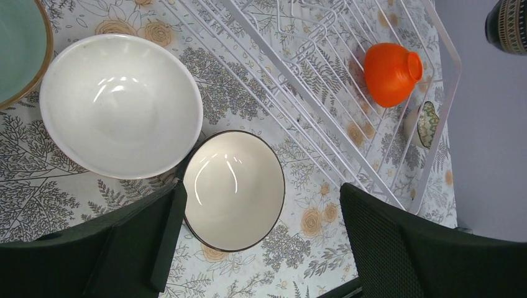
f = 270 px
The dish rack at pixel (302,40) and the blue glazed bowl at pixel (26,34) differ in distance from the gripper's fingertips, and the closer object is the blue glazed bowl.
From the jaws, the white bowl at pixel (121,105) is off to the left as seen in the photo.
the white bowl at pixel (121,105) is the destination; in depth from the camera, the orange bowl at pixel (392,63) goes closer
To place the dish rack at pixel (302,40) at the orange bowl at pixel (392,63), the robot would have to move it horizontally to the right in the image.
